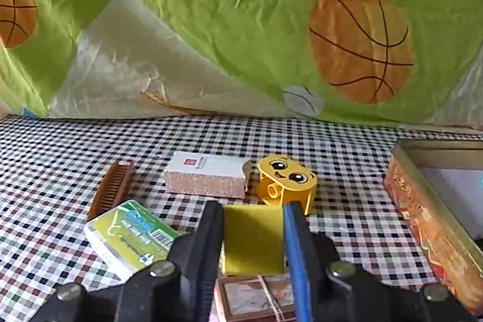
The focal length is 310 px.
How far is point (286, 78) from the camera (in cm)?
40.1
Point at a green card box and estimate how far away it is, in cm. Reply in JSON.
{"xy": [130, 237], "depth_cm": 20.3}
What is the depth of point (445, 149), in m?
0.323
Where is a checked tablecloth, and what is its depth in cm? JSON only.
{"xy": [9, 242], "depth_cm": 19.9}
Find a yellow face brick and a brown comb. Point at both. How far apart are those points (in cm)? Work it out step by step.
Yellow face brick: at (287, 184), depth ≈ 26.8 cm
Brown comb: at (113, 189), depth ≈ 27.0 cm
Offset in the image plane ≈ 16.3 cm
Depth offset = 27.0 - 26.8 = 0.2 cm
Straight-line distance = sqrt(offset in the image plane^2 + depth offset^2) = sqrt(16.3^2 + 0.2^2) = 16.3 cm
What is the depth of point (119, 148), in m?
0.365
